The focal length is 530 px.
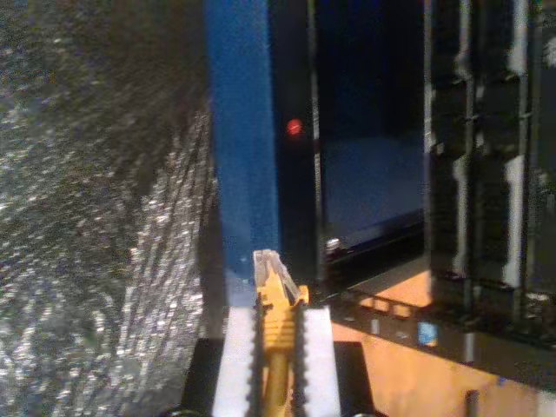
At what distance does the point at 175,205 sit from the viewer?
0.979 feet

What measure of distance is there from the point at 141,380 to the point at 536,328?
21.4cm

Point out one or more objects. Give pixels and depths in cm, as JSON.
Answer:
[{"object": "red light", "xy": [295, 129], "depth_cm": 39.5}]

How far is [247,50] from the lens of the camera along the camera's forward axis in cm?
38.4

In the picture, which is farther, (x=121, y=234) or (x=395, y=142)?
(x=395, y=142)

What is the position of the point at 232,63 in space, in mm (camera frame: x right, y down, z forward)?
(-37, -101, 377)

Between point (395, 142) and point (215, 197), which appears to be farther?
point (395, 142)

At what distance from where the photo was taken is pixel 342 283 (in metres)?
0.420

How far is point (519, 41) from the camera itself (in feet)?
0.857

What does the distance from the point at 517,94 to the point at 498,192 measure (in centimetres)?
5.1

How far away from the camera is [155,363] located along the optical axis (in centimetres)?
28.8

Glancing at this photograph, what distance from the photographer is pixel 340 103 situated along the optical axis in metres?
0.452

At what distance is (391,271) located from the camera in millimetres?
462

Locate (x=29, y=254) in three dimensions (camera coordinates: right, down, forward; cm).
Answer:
(-11.7, 2.2, 24.6)

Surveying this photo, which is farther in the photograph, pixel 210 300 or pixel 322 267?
pixel 322 267

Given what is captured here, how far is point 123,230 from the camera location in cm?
27.7

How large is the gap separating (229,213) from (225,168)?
34mm

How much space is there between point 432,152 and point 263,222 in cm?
15.5
